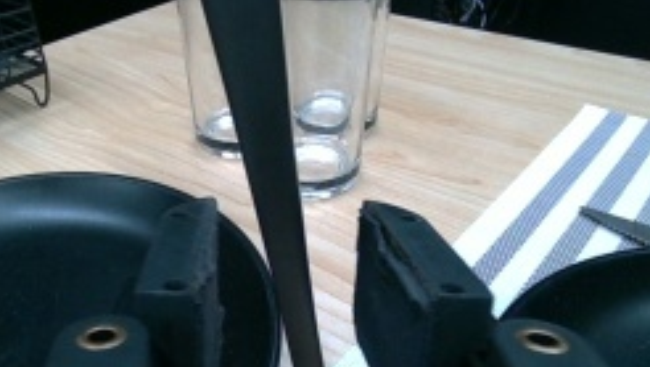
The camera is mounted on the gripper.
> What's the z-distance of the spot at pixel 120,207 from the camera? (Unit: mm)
260mm.
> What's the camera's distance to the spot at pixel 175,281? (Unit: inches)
3.0in.
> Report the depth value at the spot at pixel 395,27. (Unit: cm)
55.8cm.
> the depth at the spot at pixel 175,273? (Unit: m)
0.078m.
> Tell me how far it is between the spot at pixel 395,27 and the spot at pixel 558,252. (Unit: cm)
32.9cm.
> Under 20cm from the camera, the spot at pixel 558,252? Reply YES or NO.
NO.
